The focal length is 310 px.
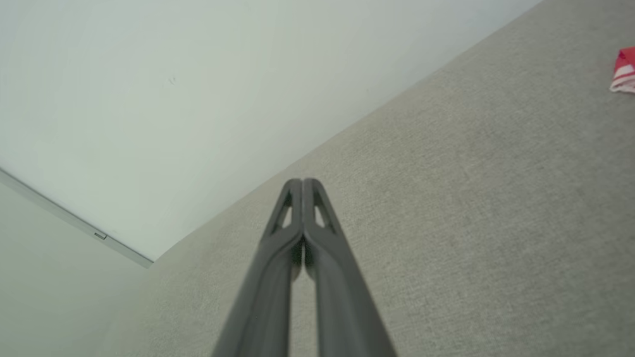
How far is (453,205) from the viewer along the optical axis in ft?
0.812

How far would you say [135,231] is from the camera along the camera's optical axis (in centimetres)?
96.4

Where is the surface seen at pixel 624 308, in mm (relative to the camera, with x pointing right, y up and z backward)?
(149, -63, -151)

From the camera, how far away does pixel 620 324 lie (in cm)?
14.9

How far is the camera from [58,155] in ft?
2.580

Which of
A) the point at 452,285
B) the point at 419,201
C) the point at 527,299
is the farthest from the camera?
the point at 419,201

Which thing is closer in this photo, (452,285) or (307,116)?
(452,285)

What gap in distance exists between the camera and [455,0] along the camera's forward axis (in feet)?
1.753

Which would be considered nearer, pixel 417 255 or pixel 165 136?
pixel 417 255

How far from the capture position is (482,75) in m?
0.338

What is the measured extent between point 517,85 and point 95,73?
2.544 ft

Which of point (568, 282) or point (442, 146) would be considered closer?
point (568, 282)

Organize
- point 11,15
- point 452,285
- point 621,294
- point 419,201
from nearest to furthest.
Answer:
1. point 621,294
2. point 452,285
3. point 419,201
4. point 11,15

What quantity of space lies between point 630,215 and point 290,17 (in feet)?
1.813

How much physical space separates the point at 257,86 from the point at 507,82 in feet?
1.555

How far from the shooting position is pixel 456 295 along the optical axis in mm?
205

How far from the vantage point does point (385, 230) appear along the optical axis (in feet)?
0.904

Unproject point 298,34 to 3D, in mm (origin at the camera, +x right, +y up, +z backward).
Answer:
(-35, 275, -580)

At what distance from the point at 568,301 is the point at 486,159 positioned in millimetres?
120

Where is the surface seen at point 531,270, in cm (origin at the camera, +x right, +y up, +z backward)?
(12.6, -5.4, -18.7)

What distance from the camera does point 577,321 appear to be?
16.0 centimetres

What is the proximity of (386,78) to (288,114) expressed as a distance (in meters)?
0.218

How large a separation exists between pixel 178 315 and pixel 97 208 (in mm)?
679
